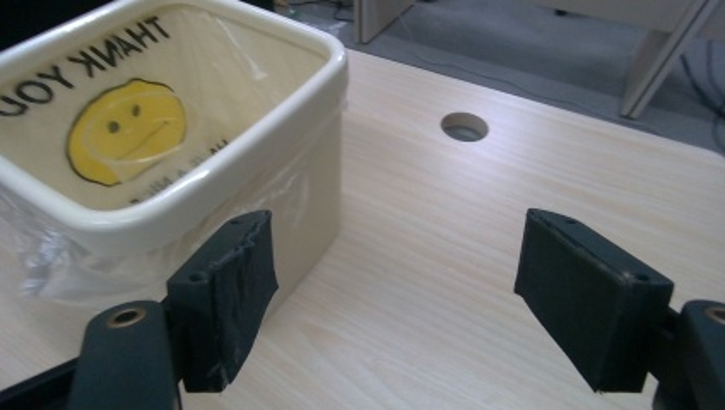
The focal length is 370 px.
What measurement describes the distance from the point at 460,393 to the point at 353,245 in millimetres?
127

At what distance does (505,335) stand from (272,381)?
15.4 centimetres

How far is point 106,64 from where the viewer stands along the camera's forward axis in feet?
0.765

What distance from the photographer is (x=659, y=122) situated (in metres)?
1.384

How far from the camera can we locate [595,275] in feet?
0.232

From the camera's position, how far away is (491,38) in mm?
1785

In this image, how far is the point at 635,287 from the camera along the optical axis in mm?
64

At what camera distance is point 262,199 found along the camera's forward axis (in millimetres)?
174

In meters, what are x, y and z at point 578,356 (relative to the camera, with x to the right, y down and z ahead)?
(0.045, 0.031, 0.076)

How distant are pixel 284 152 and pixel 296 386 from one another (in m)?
0.147

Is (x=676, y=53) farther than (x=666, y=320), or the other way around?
(x=676, y=53)

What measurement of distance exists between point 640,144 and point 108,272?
454 millimetres

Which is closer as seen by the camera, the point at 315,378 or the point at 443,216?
the point at 315,378

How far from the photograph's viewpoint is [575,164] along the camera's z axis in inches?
13.89

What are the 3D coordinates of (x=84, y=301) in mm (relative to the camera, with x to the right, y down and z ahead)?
(-130, 45, 173)

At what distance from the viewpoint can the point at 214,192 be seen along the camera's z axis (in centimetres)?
14.6

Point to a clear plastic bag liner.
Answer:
(129, 135)

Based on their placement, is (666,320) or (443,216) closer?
(666,320)
